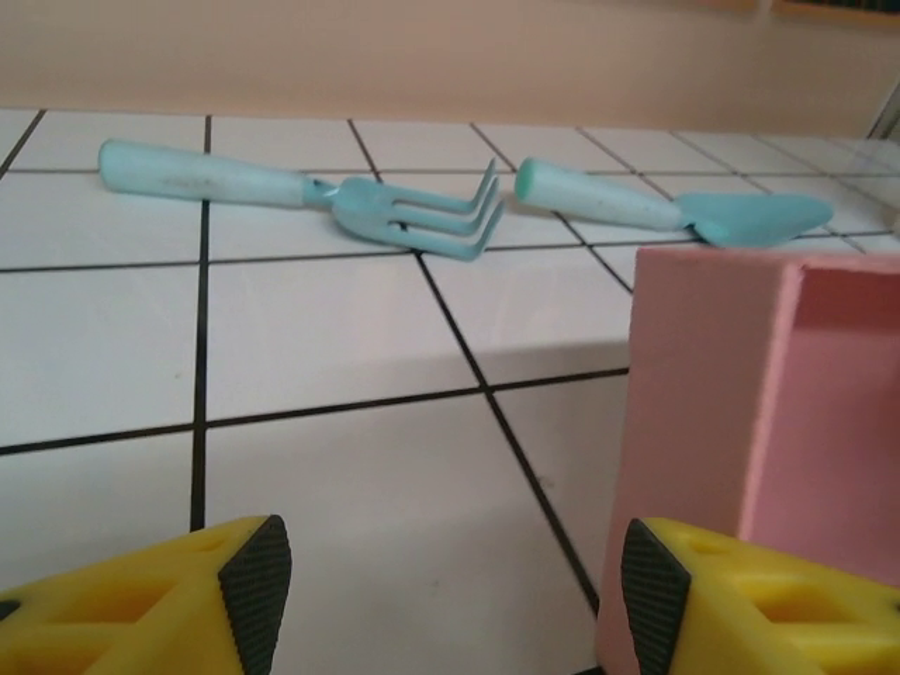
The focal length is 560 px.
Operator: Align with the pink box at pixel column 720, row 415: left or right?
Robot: right
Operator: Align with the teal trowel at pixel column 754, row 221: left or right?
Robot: right
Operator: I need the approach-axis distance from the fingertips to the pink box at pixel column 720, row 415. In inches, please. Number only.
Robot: 0.4
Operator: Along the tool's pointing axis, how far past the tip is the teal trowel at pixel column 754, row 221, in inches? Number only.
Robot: 10.9
